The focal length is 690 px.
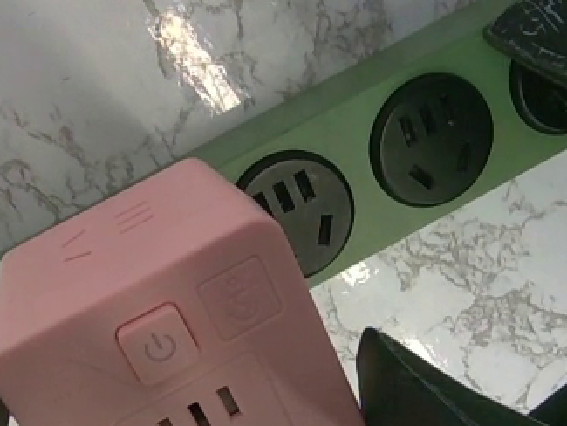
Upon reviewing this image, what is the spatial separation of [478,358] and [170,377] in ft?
0.55

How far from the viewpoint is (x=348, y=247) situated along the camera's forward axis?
7.81 inches

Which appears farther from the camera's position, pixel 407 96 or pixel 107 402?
pixel 407 96

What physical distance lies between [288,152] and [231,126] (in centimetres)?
3.0

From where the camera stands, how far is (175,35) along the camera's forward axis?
0.20 m

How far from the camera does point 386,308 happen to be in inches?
9.55

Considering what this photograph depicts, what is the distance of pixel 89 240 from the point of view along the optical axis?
5.86 inches

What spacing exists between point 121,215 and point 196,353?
0.146ft

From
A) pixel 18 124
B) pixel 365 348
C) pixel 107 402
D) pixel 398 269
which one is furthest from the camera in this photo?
pixel 398 269

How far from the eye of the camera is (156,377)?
0.12 metres

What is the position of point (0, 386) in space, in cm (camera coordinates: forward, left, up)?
(11.7, 5.1, -3.2)

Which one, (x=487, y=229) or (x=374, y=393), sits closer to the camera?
(x=374, y=393)

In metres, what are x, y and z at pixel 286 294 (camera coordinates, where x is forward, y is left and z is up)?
(0.130, 0.000, -0.015)

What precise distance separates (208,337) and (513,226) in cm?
15.7

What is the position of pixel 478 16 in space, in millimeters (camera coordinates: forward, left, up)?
(206, -54, 55)

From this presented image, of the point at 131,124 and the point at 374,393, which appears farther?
the point at 131,124

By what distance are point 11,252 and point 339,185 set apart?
0.290 feet

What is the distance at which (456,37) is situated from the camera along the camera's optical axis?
7.77 inches

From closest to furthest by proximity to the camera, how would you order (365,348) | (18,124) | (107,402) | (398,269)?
(107,402), (365,348), (18,124), (398,269)

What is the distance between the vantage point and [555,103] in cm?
20.6

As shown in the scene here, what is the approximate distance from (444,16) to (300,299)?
4.99 inches

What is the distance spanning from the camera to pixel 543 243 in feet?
0.84

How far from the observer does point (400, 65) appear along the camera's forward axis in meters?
0.20
